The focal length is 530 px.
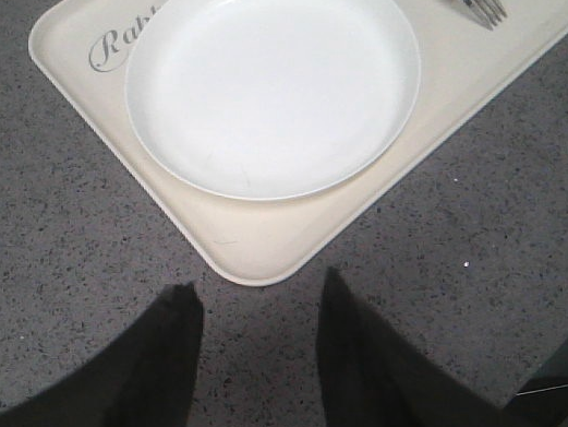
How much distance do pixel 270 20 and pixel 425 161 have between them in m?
0.15

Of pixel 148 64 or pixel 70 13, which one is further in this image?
pixel 70 13

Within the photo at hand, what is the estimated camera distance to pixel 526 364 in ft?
0.89

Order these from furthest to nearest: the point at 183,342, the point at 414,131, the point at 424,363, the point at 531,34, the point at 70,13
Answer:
the point at 70,13 > the point at 531,34 > the point at 414,131 > the point at 183,342 > the point at 424,363

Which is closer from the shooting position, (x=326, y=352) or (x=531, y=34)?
(x=326, y=352)

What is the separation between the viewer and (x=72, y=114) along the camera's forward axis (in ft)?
1.18

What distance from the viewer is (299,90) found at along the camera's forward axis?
1.136ft

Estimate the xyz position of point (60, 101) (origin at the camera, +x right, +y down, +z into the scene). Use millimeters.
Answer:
(-155, -78, 364)

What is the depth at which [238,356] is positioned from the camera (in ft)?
0.93

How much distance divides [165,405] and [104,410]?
0.080 feet

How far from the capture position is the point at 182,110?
1.138 ft

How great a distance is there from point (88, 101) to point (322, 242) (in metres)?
0.19

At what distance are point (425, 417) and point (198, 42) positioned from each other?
339 millimetres

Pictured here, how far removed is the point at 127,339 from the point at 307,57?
0.29 m

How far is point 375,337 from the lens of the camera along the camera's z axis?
0.09 m

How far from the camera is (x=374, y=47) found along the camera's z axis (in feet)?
1.16

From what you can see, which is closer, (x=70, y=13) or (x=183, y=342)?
(x=183, y=342)

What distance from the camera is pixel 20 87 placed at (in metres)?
0.37

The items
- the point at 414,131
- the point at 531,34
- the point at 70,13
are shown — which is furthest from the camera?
the point at 70,13

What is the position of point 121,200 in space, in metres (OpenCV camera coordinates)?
(-0.101, -0.008, 0.328)

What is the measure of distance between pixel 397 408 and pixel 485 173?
0.26 meters

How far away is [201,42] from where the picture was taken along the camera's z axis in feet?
1.21

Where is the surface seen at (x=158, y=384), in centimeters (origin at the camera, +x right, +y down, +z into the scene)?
(-2.1, 2.9, 9.2)
